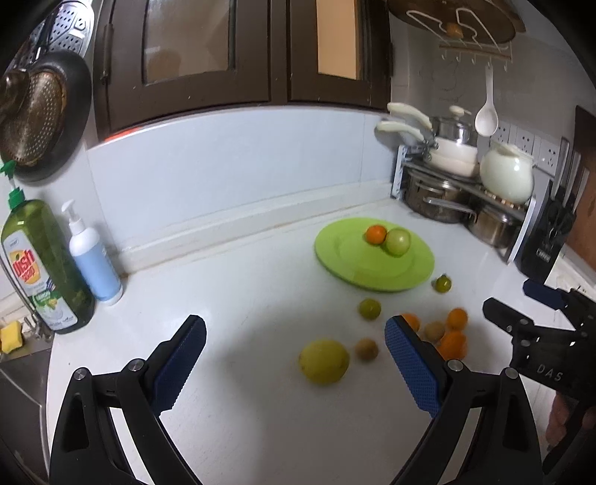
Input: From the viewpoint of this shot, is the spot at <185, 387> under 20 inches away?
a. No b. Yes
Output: b.
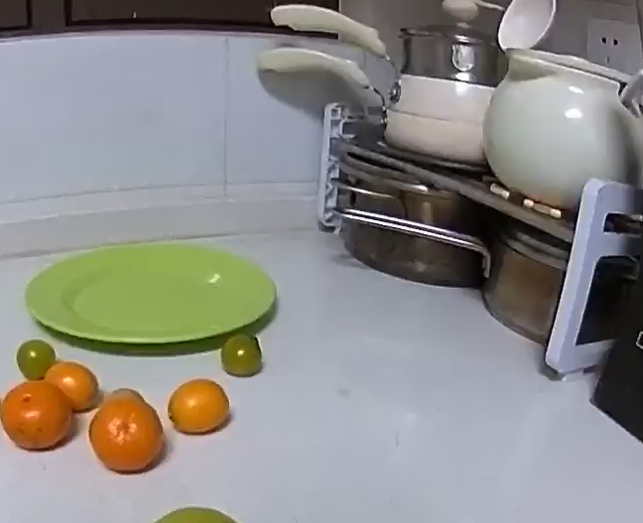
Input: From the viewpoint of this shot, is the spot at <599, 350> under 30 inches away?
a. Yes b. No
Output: a.
